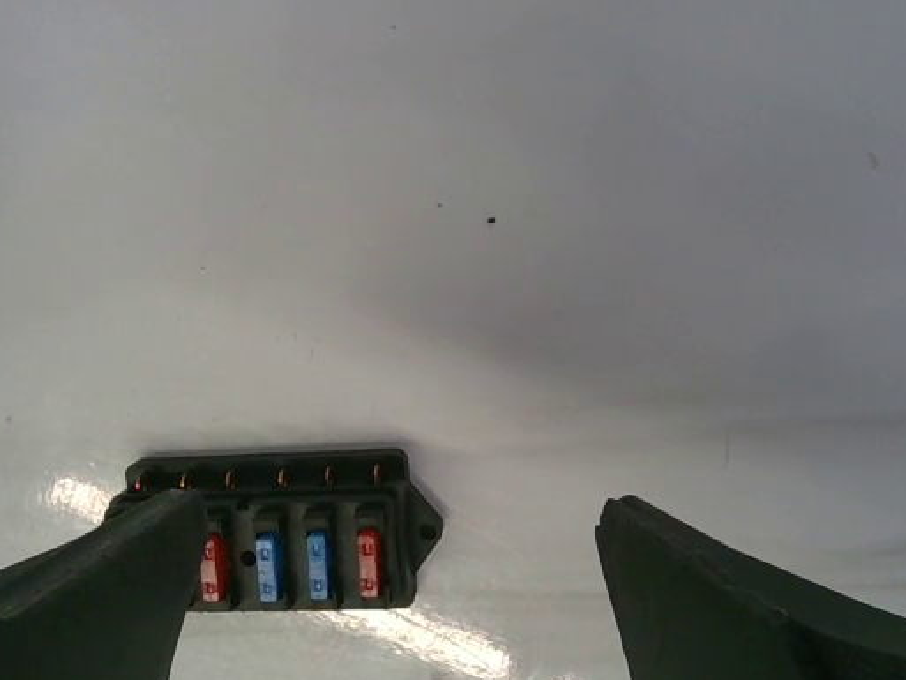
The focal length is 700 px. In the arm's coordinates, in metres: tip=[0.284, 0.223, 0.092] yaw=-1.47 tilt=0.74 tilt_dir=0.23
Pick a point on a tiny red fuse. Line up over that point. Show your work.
Tiny red fuse: at (368, 536)
Going straight down, the gripper lands at: (427, 445)
Gap right in the image: about -0.013 m
Gap up in the image: about -0.021 m
Image right, in the arm's axes = (cos(yaw), sin(yaw)) = (cos(-1.47), sin(-1.47)) = (0.101, -0.995)
Image up, in the arm's axes = (-sin(yaw), cos(yaw)) = (0.995, 0.101)
Move = gap right * image right + gap up * image up = -0.013 * (0.101, -0.995) + (-0.021) * (0.995, 0.101) = (-0.022, 0.011) m
Goal = tip + move = (0.284, 0.223) + (-0.022, 0.011) = (0.262, 0.234) m
Distance to move = sqrt((-0.022)^2 + 0.011^2) = 0.025 m
Lined up already (within 0.02 m)? 0.025 >= 0.02, so no
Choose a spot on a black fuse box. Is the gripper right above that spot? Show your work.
Black fuse box: at (313, 530)
Going straight down, the gripper lands at: (427, 445)
Gap right in the image: about -0.030 m
Gap up in the image: about -0.021 m
Image right, in the arm's axes = (cos(yaw), sin(yaw)) = (cos(-1.47), sin(-1.47)) = (0.101, -0.995)
Image up, in the arm's axes = (-sin(yaw), cos(yaw)) = (0.995, 0.101)
Move = gap right * image right + gap up * image up = -0.030 * (0.101, -0.995) + (-0.021) * (0.995, 0.101) = (-0.024, 0.028) m
Goal = tip + move = (0.284, 0.223) + (-0.024, 0.028) = (0.260, 0.251) m
Distance to move = sqrt((-0.024)^2 + 0.028^2) = 0.037 m
Lined up (within 0.02 m)? 0.037 >= 0.02, so no
